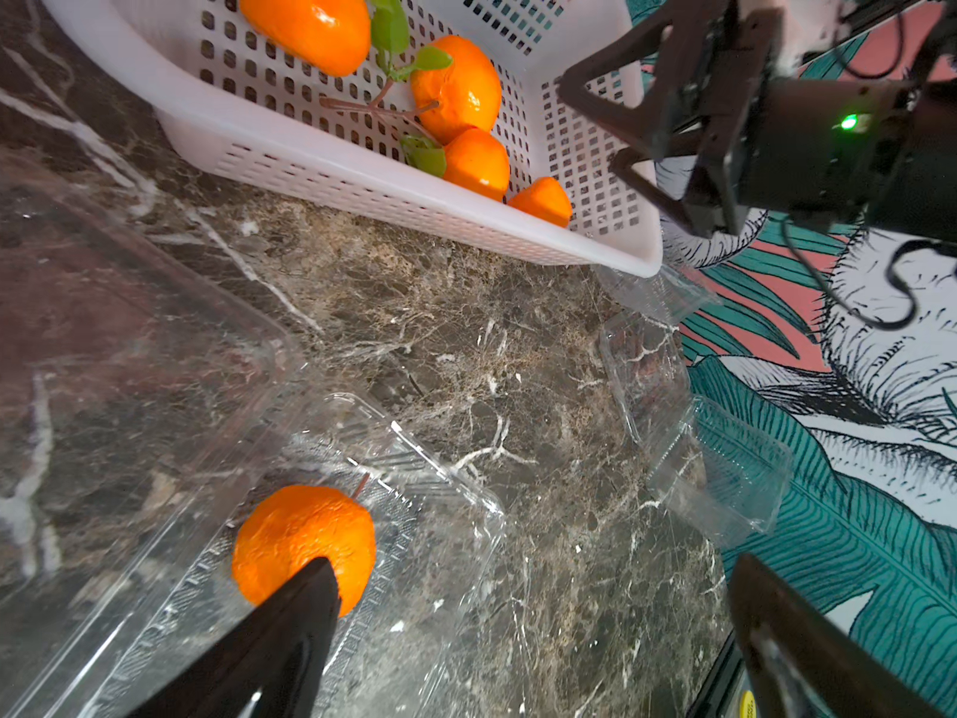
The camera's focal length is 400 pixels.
Where along the depth axis is the container near (146, 405), counting from the camera in cm? Answer in a sentence.
The distance between the camera and the container near (146, 405) comes out to 17.6 cm.
Quick check: fingertips to the orange near (306, 522), along the approach axis, how far in cm? Answer in a sentence.
In the gripper's forward direction, the gap from the tips to the orange near (306, 522) measures 6.0 cm.
Determine how far the end effector tips are from the white basket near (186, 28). (in cm) Answer in a sentence.
The white basket is located 28.5 cm from the end effector's fingertips.
